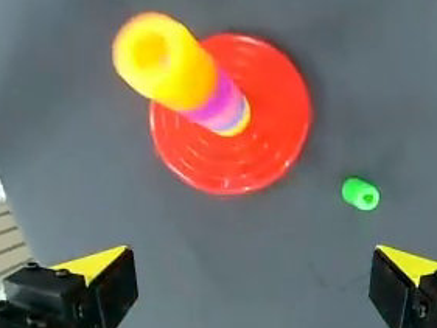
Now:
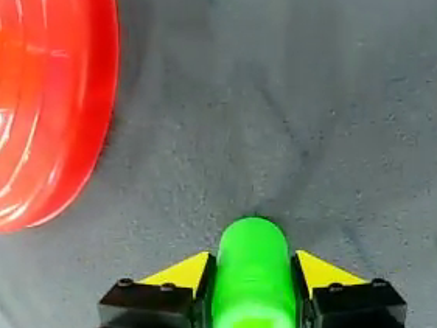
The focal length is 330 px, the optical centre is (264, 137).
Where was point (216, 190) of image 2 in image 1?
[351, 168]
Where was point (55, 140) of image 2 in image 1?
[295, 148]
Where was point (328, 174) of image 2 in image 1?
[389, 162]
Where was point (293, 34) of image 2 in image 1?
[378, 113]
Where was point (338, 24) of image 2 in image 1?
[392, 110]
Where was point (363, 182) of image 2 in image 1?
[400, 165]
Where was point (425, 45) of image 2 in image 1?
[420, 117]
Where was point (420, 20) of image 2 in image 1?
[419, 108]
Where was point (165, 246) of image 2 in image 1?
[328, 192]
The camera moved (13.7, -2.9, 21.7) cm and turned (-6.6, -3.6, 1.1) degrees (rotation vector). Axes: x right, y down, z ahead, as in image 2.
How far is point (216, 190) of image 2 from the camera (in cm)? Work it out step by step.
Match in image 1: (351, 168)
Lens distortion: small
Corrected for the turn = (351, 168) rotated by (6.6, 3.6, -1.1) degrees = (373, 128)
Disparity in x = 373 - 216 = 157 px
Pixels from centre = 373 - 264 = 109 px
Depth = (focal length * move right - pixels from centre * move ahead) / disparity = (330 * 13.7 - 109 * 21.7) / 157 = (4521 - 2365.3) / 157 = 2155.7 / 157 = 13.7 cm
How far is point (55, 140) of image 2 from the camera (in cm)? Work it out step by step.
Match in image 1: (295, 148)
Lens distortion: too large to triangulate
Depth: about 11.5 cm
